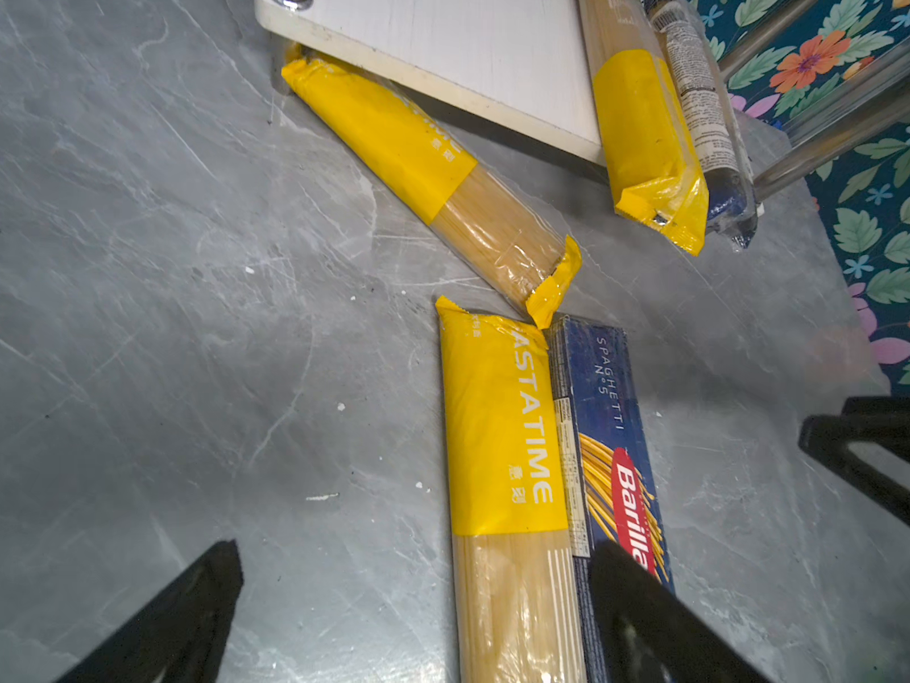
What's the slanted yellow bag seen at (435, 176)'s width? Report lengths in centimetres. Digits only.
6.4
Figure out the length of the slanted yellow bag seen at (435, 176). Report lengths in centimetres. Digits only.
25.5
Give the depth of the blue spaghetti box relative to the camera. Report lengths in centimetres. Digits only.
25.2
